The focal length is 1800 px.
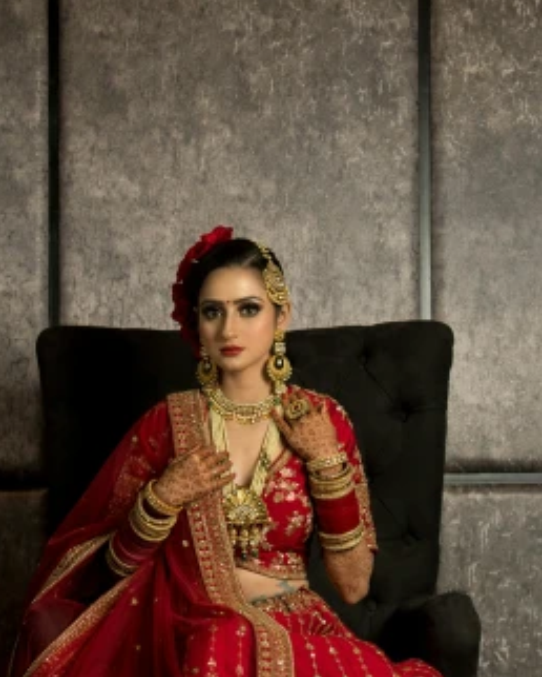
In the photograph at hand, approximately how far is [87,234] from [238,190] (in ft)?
1.21

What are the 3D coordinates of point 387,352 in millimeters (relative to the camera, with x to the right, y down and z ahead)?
(235, 28, 3639)

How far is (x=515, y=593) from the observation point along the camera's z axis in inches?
165

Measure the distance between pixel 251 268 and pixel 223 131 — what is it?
128 centimetres

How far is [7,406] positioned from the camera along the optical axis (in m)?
4.19

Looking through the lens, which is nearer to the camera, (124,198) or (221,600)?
(221,600)

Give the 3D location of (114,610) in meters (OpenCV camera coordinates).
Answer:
(-0.25, 0.44, 2.87)

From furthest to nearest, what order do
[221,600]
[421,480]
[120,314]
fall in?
1. [120,314]
2. [421,480]
3. [221,600]

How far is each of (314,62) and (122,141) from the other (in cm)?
48

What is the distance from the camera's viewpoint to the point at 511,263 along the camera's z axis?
4247mm

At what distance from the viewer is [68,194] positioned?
4.20 metres

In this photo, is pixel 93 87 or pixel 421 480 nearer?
pixel 421 480

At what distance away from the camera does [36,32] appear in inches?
166

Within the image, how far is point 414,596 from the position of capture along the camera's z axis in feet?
11.5

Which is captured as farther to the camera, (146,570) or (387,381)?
(387,381)

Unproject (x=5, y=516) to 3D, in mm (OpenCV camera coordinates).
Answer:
(-618, 413, 4162)

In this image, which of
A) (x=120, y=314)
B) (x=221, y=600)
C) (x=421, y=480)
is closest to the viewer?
(x=221, y=600)

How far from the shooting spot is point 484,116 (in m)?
4.25

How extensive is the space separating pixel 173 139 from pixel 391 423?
1007mm

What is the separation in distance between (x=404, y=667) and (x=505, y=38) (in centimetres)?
191

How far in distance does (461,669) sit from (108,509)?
25.8 inches

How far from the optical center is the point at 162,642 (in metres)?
2.75

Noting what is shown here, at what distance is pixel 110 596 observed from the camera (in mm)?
2895
